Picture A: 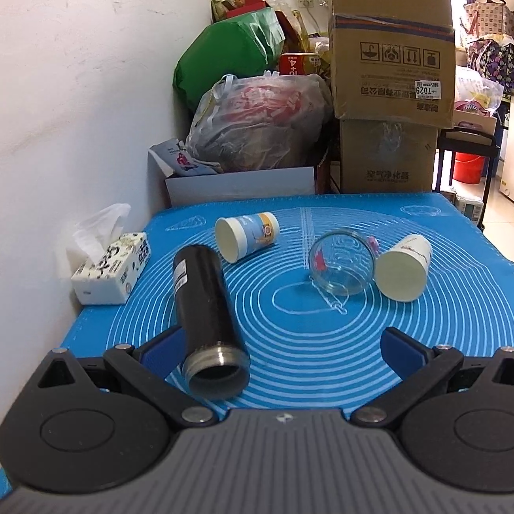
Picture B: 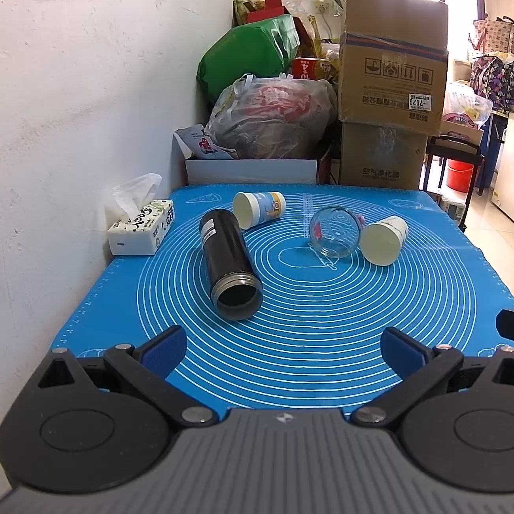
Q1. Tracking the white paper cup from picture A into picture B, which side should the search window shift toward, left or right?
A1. Right.

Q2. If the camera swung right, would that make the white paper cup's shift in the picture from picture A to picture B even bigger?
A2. No.

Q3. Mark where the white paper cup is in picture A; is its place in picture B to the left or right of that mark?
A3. Right.

